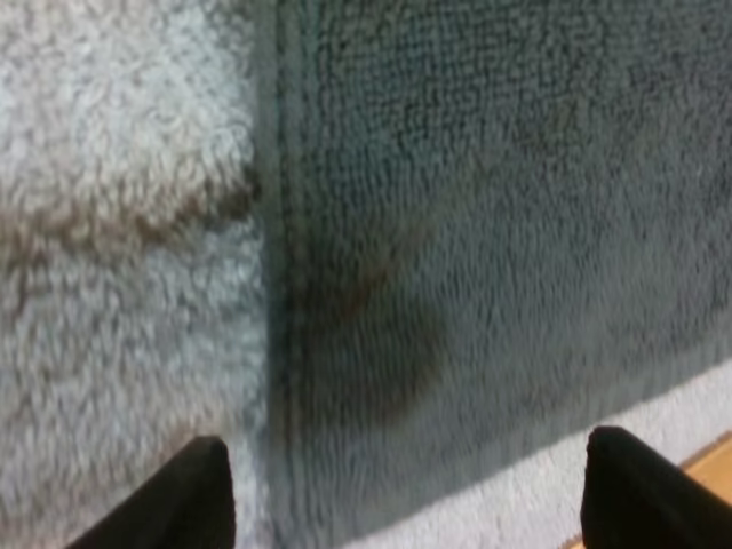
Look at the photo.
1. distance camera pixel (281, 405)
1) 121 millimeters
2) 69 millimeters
1)
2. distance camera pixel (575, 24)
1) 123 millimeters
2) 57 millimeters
1)
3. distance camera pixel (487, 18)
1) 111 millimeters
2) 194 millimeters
1)
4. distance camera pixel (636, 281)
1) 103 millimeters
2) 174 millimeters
2)
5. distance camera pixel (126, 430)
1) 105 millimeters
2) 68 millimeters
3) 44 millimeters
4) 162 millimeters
1)
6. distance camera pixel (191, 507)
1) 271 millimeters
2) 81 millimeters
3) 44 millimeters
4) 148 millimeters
2)
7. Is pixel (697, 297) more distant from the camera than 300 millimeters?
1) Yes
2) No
2)
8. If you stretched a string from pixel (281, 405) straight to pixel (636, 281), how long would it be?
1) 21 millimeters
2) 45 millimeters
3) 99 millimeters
3)
